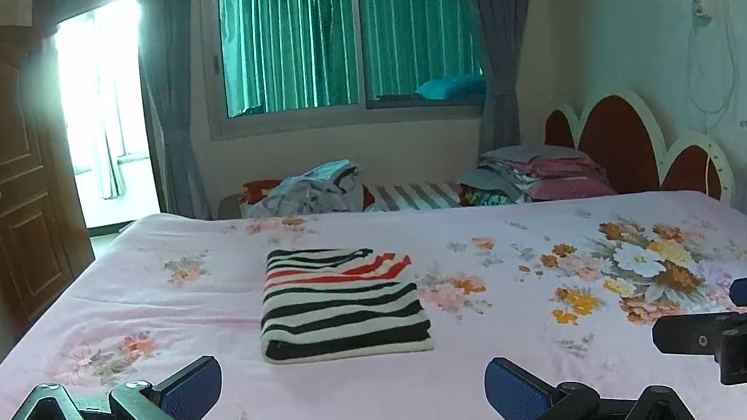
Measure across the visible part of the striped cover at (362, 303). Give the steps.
Real size: about 21.0 cm
Edge pixels: (263, 307), (419, 302)
Size in the image = sqrt((419 - 263)^2 + (307 - 302)^2) = 156 px
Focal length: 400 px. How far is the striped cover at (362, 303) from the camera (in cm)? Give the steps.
Distance from the camera = focal length * real size / size in the image = 400 * 21.0 / 156 = 53.8 cm
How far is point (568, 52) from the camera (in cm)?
191.2
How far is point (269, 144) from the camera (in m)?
2.188
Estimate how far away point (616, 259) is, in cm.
70.6
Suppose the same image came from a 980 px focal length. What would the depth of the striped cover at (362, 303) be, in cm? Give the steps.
Distance from the camera = focal length * real size / size in the image = 980 * 21.0 / 156 = 131.9 cm
